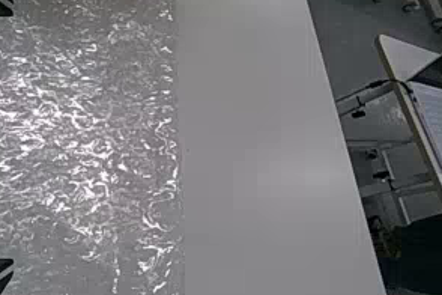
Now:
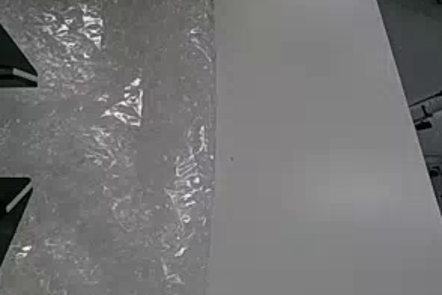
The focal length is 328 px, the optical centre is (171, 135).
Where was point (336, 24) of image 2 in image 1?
[275, 31]
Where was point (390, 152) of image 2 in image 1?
[319, 139]
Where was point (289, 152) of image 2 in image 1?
[236, 143]
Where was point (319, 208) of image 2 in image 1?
[261, 187]
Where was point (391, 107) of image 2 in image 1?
[321, 101]
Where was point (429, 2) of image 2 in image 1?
[365, 0]
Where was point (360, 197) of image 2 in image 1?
[294, 177]
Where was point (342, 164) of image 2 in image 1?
[280, 151]
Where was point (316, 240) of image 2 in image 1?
[259, 212]
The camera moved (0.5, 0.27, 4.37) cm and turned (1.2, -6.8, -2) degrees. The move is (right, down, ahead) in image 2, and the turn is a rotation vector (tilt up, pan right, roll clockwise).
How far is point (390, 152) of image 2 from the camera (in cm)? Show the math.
Match in image 1: (319, 139)
Lens distortion: small
With the camera's turn undone = (319, 139) rotated by (-1.2, 6.8, 2) degrees = (368, 153)
Disparity in x = 368 − 390 = -22 px
Pixels from centre = 368 − 171 = 197 px
Depth = (focal length × move right − pixels from centre × move ahead) ÷ disparity = (328 × 0.5 − 197 × 4.37) ÷ (-22) = (164 − 860.89) ÷ (-22) = -696.89 ÷ (-22) = 31.7 cm
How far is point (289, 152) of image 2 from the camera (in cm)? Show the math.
Match in image 1: (236, 143)
Lens distortion: small
With the camera's turn undone = (236, 143) rotated by (-1.2, 6.8, 2) degrees = (277, 153)
Disparity in x = 277 − 289 = -12 px
Pixels from centre = 277 − 171 = 106 px
Depth = (focal length × move right − pixels from centre × move ahead) ÷ disparity = (328 × 0.5 − 106 × 4.37) ÷ (-12) = (164 − 463.22) ÷ (-12) = -299.22 ÷ (-12) = 24.9 cm
